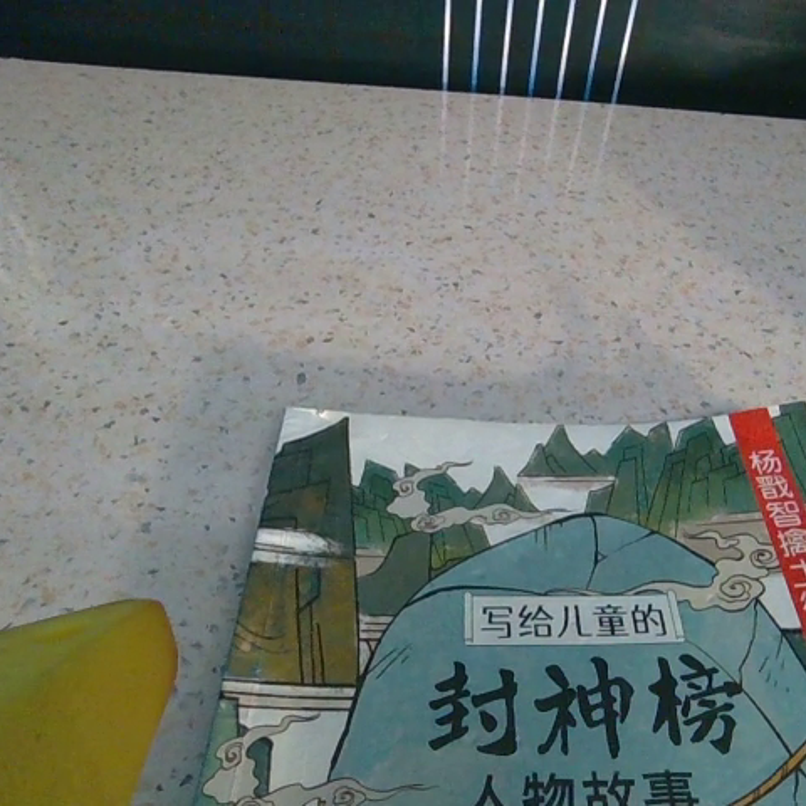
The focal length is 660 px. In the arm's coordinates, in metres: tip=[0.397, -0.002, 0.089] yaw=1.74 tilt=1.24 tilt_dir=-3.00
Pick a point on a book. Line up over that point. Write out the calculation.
Book: at (499, 613)
Spot straight below the gripper: (464, 778)
Error right in the image ≈ 0.008 m
Error up in the image ≈ 0.038 m
Image right, in the arm's axes = (cos(yaw), sin(yaw)) = (cos(1.74), sin(1.74)) = (-0.168, 0.986)
Image up, in the arm's axes = (-sin(yaw), cos(yaw)) = (-0.986, -0.168)
Move = error right * image right + error up * image up = 0.008 * (-0.168, 0.986) + 0.038 * (-0.986, -0.168) = (-0.039, 0.002) m
Target = tip + move = (0.397, -0.002) + (-0.039, 0.002) = (0.358, 0.000) m
Length of the move = sqrt((-0.039)^2 + 0.002^2) = 0.039 m
Lined up already (within 0.02 m)? 0.039 >= 0.02, so no
